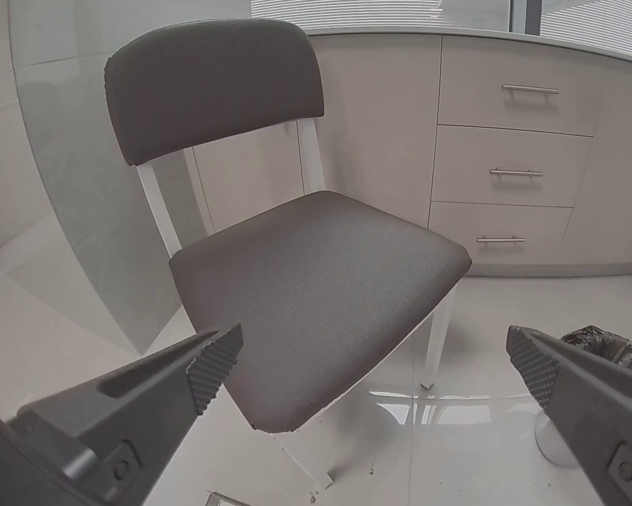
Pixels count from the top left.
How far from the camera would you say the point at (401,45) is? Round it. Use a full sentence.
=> The point at (401,45) sits 21 inches from the camera.
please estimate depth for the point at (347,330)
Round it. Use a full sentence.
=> The camera depth at the point at (347,330) is 14 inches.
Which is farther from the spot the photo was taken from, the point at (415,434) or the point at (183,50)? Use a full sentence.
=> Between the point at (415,434) and the point at (183,50), the object deeper in the scene is the point at (415,434).
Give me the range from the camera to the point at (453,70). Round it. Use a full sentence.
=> The z-distance from the camera to the point at (453,70) is 21 inches.
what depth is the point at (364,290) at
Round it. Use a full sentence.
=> Relative to the camera, the point at (364,290) sits at a depth of 15 inches.
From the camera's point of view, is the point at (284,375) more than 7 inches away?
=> yes
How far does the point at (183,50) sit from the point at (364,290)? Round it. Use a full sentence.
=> The distance separating the point at (364,290) and the point at (183,50) is roughly 18 inches.
